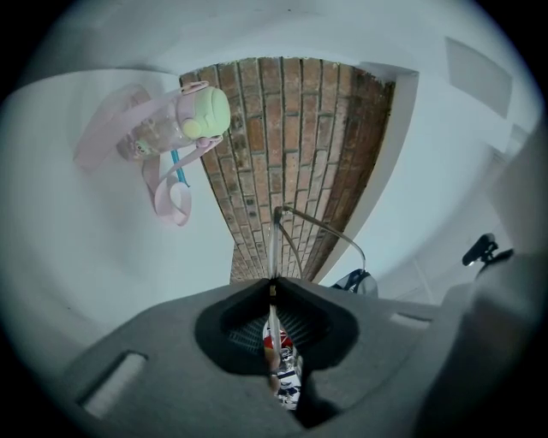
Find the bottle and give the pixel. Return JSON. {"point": [176, 124]}
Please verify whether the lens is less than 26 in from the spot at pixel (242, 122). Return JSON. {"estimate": true}
